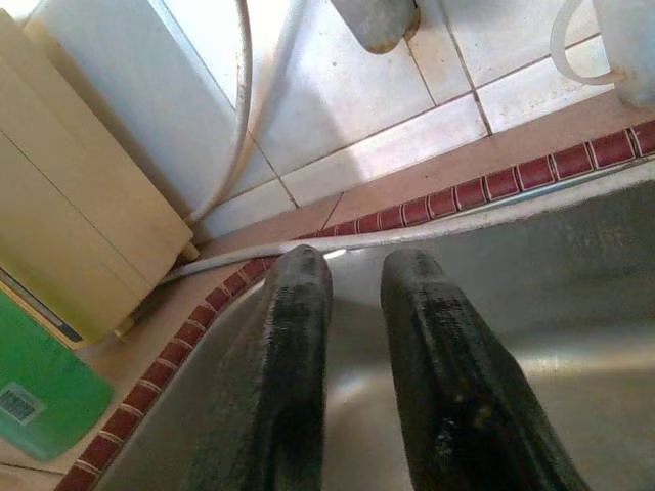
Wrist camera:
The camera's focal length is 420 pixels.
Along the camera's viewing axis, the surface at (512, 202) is 0.235 meters out.
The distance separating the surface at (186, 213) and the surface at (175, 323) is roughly 0.158 meters.
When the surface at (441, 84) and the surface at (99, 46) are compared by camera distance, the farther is the surface at (99, 46).
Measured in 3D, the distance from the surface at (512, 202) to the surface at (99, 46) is 0.369 meters.
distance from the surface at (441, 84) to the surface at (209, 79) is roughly 0.194 meters
